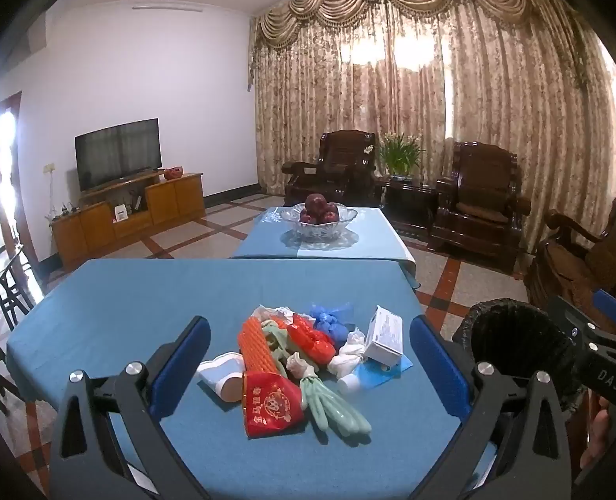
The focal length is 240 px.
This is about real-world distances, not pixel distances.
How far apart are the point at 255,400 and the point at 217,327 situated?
0.224 m

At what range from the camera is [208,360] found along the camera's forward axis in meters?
0.372

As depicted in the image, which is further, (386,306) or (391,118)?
(391,118)

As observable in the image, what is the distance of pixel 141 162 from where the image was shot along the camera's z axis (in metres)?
2.291

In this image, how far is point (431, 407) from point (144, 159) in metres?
3.282

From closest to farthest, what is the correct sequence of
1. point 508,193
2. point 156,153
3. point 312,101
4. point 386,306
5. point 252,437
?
point 252,437
point 386,306
point 508,193
point 156,153
point 312,101

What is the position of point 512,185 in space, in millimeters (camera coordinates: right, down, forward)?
(1974, -631, 1647)

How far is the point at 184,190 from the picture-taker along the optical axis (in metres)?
2.745

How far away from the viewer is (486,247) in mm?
1538

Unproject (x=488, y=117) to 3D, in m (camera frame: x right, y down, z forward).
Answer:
(1.865, -1.394, 1.694)

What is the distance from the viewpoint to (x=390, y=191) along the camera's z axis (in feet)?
7.782

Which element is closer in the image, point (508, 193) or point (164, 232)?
point (508, 193)

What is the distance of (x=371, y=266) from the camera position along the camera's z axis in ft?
2.188

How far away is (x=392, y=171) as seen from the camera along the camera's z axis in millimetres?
2099

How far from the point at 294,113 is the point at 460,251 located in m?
2.926

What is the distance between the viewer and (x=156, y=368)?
6.5 cm

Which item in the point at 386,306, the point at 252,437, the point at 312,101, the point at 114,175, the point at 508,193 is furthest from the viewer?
the point at 312,101

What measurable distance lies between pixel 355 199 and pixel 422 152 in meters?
0.987

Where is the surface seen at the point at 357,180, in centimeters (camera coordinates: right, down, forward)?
(51.0, -71.0, 237.9)

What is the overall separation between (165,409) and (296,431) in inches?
10.91

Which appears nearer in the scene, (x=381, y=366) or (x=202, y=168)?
(x=381, y=366)

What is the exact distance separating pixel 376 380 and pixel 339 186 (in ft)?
7.360

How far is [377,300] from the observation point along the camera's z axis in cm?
52.4
